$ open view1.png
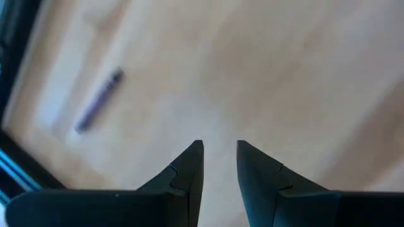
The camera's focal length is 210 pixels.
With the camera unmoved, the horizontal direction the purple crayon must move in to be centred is right.
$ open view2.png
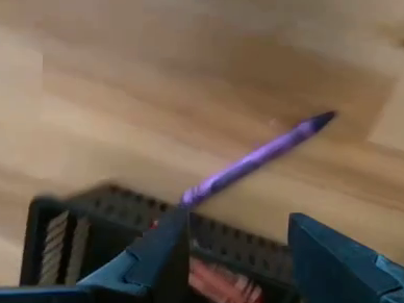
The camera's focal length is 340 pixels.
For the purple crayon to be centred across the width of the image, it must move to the left.
